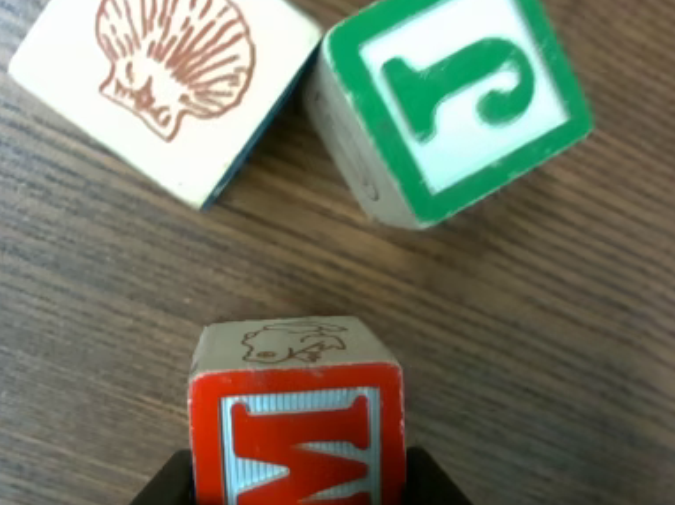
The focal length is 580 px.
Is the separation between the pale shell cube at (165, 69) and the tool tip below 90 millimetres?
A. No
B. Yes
B
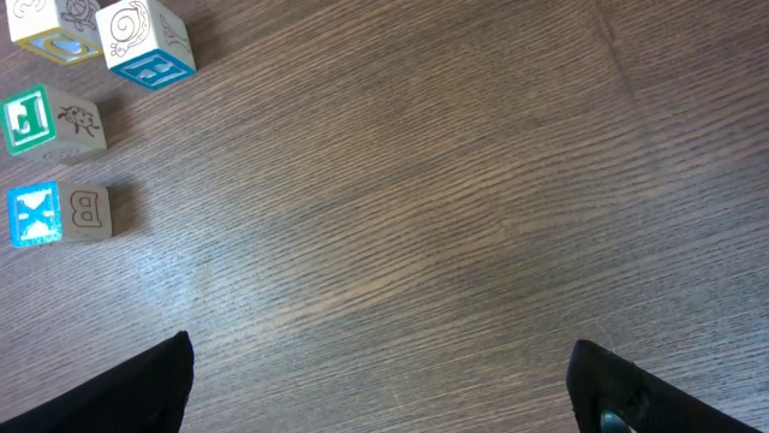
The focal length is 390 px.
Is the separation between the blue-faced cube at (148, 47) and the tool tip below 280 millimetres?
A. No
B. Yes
B
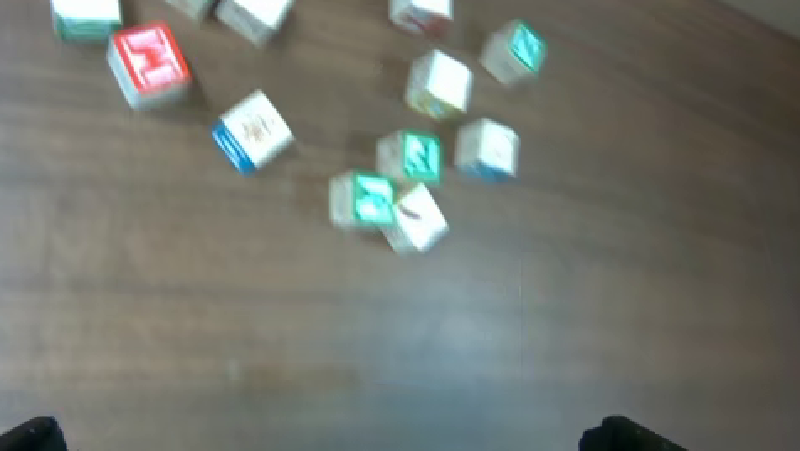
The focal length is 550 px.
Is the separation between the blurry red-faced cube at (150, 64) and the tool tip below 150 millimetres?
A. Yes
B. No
B
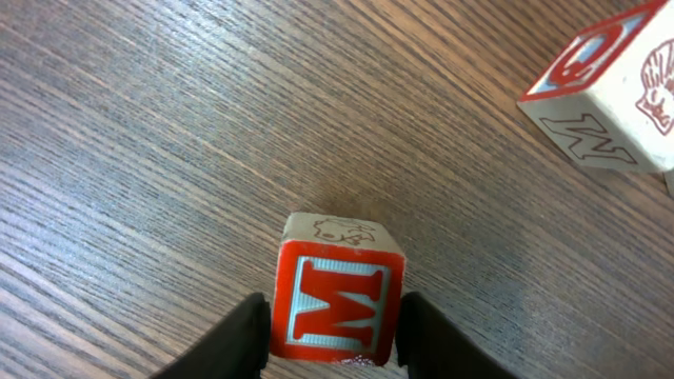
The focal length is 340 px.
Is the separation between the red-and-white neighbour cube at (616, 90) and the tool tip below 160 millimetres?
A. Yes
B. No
A
